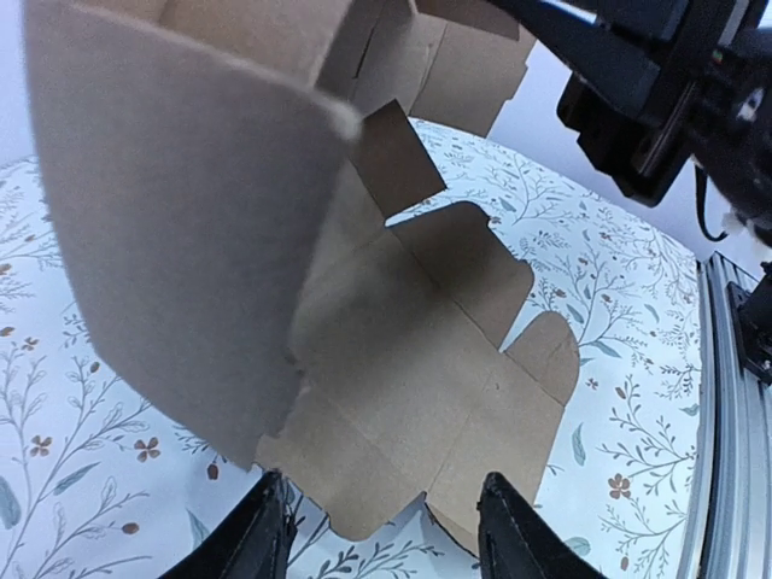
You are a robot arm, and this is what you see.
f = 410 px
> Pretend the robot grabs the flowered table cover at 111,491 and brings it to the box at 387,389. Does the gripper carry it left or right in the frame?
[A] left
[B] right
B
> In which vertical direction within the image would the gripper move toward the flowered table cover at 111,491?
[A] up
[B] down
B
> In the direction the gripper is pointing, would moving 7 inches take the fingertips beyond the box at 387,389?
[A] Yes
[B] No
A
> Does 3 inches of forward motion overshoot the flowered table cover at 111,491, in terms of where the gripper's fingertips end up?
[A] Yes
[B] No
A
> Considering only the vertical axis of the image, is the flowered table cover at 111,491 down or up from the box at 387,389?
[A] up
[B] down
B
